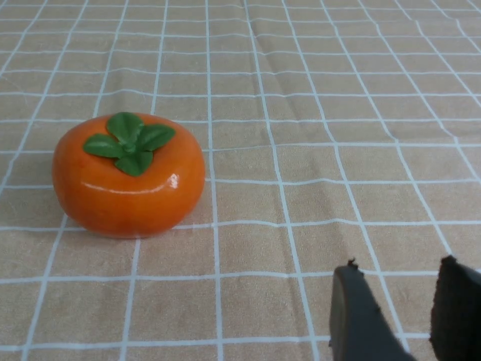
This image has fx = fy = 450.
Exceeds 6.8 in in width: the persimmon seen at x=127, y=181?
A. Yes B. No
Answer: B. No
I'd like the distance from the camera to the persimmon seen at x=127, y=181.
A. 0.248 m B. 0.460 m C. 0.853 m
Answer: A. 0.248 m
